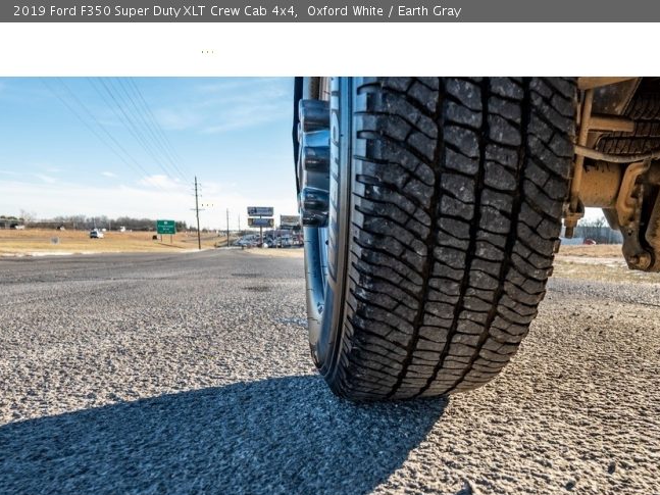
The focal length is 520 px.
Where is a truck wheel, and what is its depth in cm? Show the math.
Position in the image: (427, 225)
Endpoints: (378, 399), (470, 81)
Span in pixels = sqrt((470 - 378)^2 + (399 - 81)^2) = 331 px
Physical span ≈ 40.1 cm
Distance from the camera = focal length * physical span / span in pixels = 520 * 40.1 / 331 = 63.0 cm
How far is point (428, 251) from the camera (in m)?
0.630
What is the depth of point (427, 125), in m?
0.586
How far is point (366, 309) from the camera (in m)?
0.662
